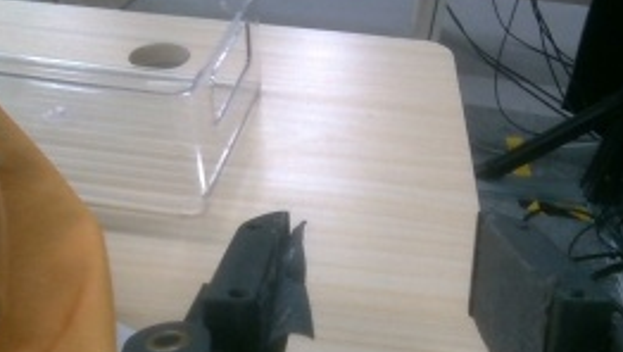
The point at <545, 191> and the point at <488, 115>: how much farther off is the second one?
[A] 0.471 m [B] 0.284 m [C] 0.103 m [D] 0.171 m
[B]
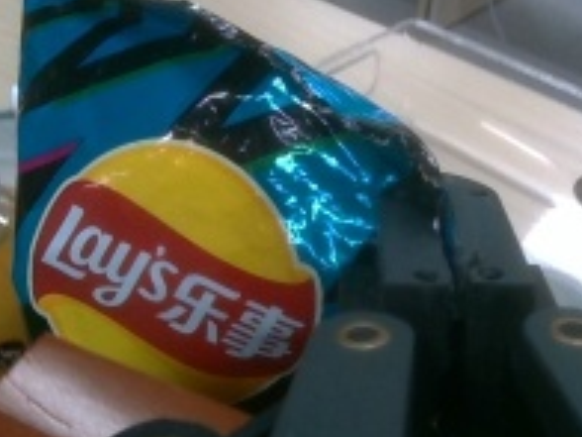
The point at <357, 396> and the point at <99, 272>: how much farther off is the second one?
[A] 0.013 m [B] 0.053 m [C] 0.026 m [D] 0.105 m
[B]
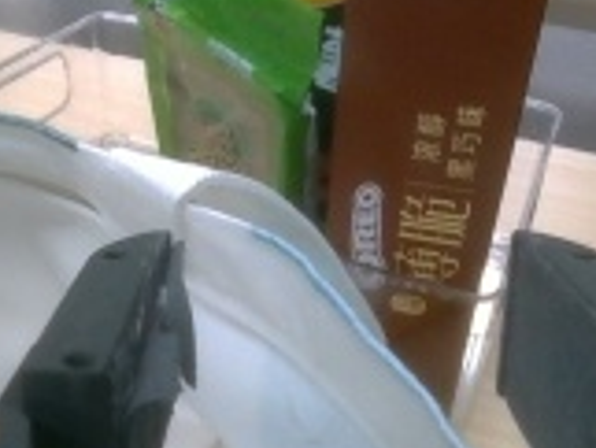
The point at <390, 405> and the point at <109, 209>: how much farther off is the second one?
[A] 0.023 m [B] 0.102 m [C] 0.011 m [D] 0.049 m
[D]
